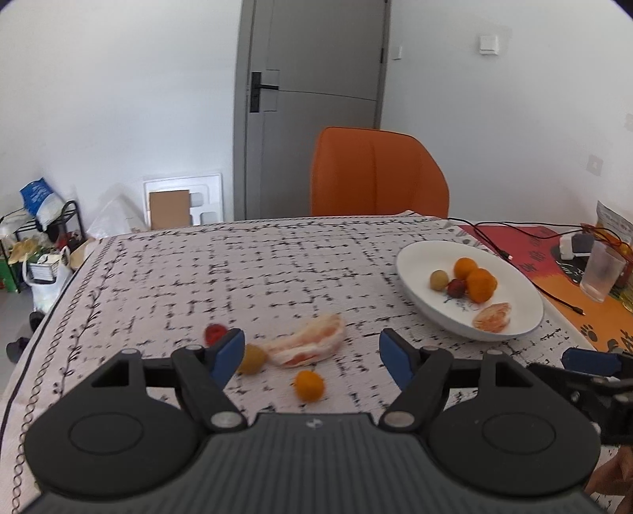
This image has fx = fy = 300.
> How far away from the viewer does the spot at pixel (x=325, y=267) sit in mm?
389 millimetres
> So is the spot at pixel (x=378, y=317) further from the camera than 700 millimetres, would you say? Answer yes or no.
no
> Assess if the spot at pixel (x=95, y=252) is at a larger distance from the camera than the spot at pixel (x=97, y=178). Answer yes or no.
no
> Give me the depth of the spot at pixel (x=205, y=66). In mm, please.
1232 millimetres
